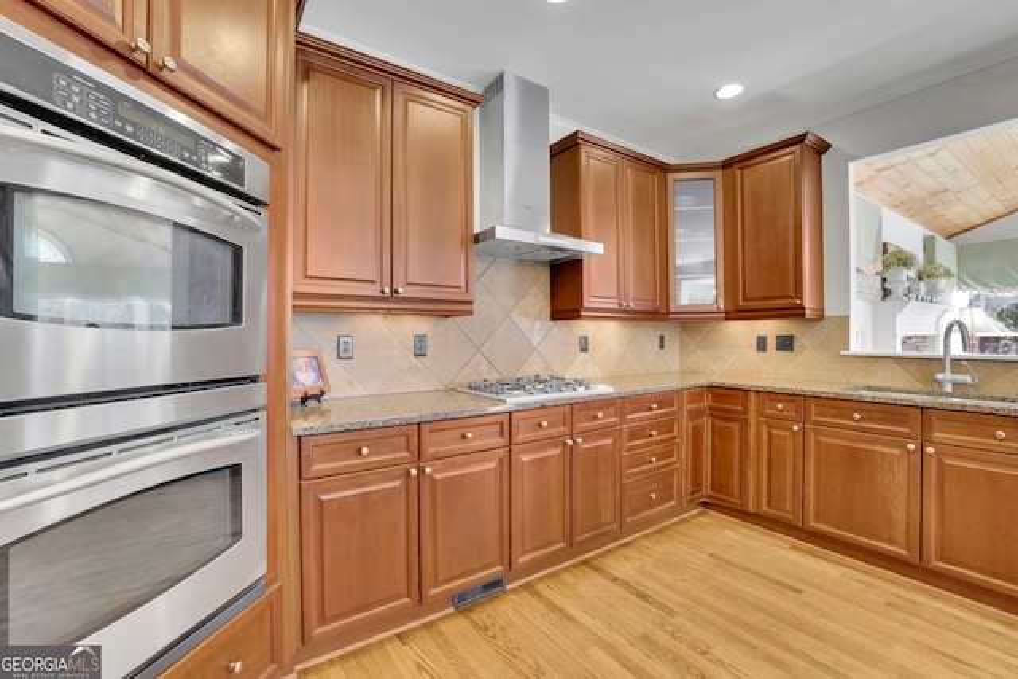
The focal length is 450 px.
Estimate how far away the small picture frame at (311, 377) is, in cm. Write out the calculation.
Edge pixels: (305, 350), (305, 404)
Real size ≈ 24.9 cm
Size in the image = 404 − 350 = 54 px
Depth = focal length × real size / size in the image = 450 × 24.9 / 54 = 207.5 cm
